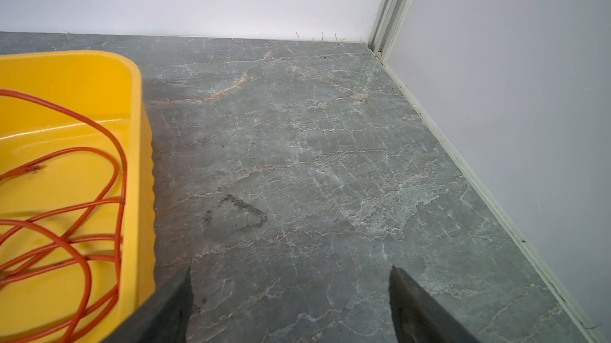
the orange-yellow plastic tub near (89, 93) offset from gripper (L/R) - 6.9 inches left.
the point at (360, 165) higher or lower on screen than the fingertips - Higher.
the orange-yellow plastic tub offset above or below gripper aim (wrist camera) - 1.6 inches up.
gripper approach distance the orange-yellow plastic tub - 5.5 inches.
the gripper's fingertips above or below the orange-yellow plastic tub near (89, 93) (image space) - Below.
